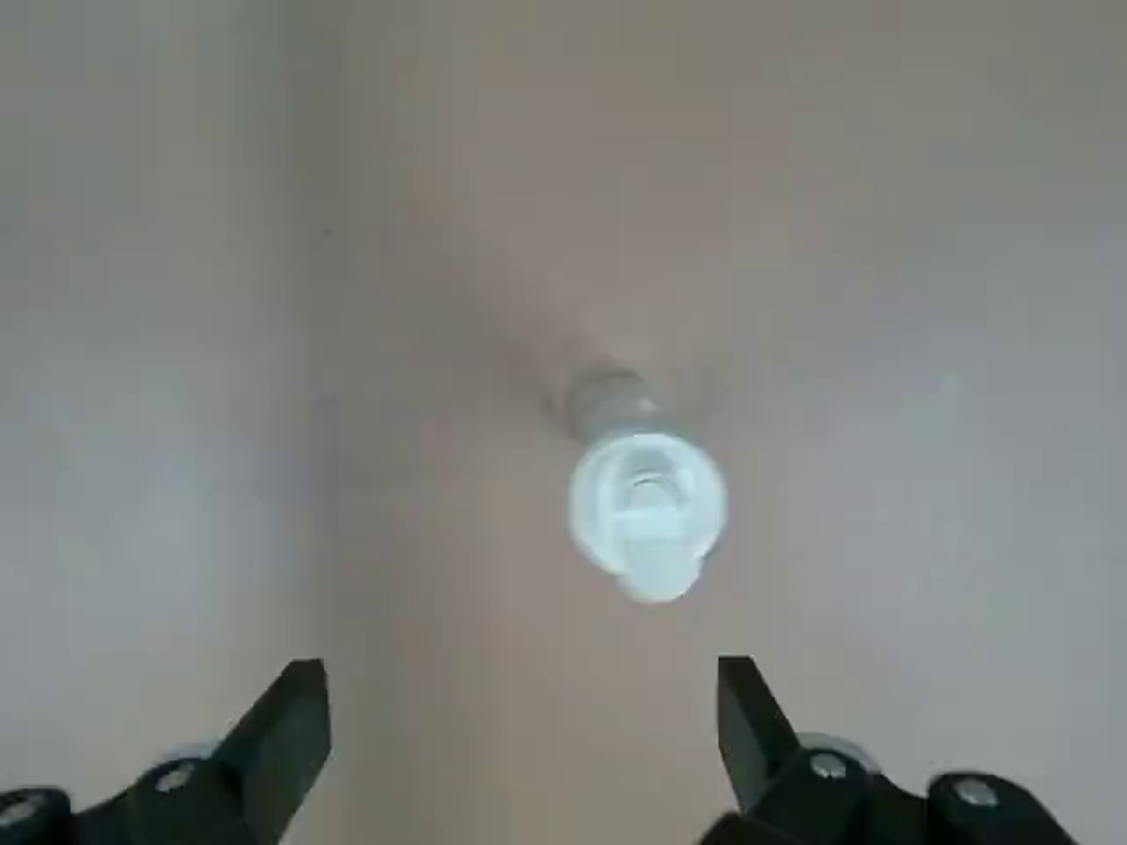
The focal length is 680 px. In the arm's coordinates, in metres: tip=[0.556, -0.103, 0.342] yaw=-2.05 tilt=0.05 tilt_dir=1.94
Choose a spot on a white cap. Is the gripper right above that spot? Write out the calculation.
White cap: at (647, 502)
Where the gripper would land: (570, 430)
Offset right in the picture ≈ 0.034 m
Offset up in the picture ≈ 0.014 m, ignoring height (the point only appears below the landing spot because of the viewpoint)
Picture right, in the arm's axes = (cos(yaw), sin(yaw)) = (cos(-2.05), sin(-2.05)) = (-0.461, -0.887)
Picture up, in the arm's axes = (-sin(yaw), cos(yaw)) = (0.887, -0.461)
Move = offset right * picture right + offset up * picture up = 0.034 * (-0.461, -0.887) + 0.014 * (0.887, -0.461) = (-0.003, -0.037) m
Goal = tip + move = (0.556, -0.103) + (-0.003, -0.037) = (0.553, -0.140) m
Length of the move = sqrt((-0.003)^2 + (-0.037)^2) = 0.037 m
Lined up (within 0.02 m)? 0.037 >= 0.02, so no
